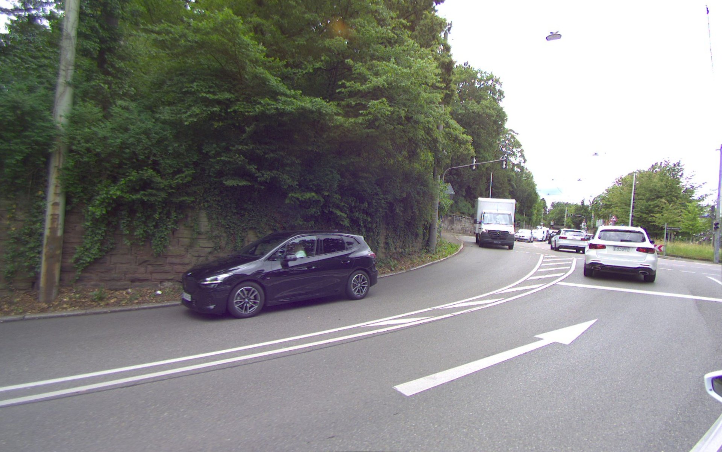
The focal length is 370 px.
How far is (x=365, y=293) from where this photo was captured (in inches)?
344

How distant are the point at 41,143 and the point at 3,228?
181cm

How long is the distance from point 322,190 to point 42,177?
610 centimetres

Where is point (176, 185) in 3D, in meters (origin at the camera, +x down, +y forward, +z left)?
(-1.01, 8.92, 4.52)

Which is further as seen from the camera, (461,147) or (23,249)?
(461,147)

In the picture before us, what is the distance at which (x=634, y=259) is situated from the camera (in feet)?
34.2

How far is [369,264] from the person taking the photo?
8818 mm

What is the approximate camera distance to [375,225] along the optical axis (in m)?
13.5

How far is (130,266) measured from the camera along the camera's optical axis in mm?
8405

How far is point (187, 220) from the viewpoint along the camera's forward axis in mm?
9062

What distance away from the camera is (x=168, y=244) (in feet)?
28.9

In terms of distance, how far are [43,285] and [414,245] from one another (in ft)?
41.2

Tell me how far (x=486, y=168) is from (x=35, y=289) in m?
54.4

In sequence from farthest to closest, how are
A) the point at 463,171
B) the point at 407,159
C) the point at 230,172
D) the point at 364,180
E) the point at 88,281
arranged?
1. the point at 463,171
2. the point at 407,159
3. the point at 364,180
4. the point at 230,172
5. the point at 88,281

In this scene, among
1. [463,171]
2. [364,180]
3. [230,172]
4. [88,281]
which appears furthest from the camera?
[463,171]

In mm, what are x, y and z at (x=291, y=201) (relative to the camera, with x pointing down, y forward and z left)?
(-741, 10619, 2073)

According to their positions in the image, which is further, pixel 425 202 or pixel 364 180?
pixel 425 202

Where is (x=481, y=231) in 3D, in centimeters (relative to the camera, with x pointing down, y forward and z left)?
(18, 2252, -719)

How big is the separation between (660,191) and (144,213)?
55343 millimetres

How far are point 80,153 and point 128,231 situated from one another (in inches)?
70.4

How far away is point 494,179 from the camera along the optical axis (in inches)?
2186

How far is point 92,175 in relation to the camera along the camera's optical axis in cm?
796

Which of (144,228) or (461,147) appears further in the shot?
(461,147)
